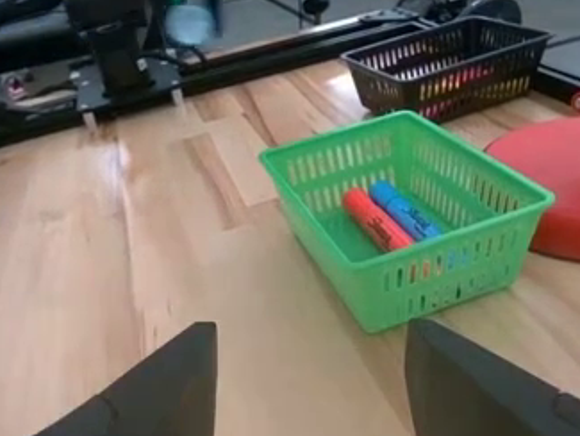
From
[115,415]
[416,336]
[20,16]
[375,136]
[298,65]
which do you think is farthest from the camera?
[20,16]

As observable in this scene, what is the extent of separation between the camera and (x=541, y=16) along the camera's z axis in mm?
3950

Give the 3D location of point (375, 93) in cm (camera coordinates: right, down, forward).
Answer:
(7.9, -11.4, 54.7)

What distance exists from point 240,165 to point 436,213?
199 millimetres

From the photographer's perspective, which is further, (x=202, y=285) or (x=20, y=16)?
(x=20, y=16)

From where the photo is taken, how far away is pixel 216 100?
68.4 cm

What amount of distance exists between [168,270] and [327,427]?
17.5 cm

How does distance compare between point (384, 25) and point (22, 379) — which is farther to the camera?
point (384, 25)

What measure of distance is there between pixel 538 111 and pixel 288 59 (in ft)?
1.083

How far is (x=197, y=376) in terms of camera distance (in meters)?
0.079

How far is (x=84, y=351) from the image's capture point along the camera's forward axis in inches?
13.05

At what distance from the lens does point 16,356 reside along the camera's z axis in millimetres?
338

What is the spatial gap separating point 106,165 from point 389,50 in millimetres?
302

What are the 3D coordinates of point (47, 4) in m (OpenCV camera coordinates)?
(-0.463, -0.405, 1.091)

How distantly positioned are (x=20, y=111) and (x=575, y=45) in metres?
3.418

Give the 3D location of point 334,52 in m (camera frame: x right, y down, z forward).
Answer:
(0.056, -0.210, 0.753)

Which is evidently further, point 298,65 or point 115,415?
point 298,65

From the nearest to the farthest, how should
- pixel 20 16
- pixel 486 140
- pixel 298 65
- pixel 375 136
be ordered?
1. pixel 375 136
2. pixel 486 140
3. pixel 298 65
4. pixel 20 16

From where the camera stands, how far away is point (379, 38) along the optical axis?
0.764 meters

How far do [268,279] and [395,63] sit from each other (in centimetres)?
31.3

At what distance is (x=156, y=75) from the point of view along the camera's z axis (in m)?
0.718

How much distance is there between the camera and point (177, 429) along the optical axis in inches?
2.69

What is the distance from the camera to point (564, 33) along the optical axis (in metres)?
3.581
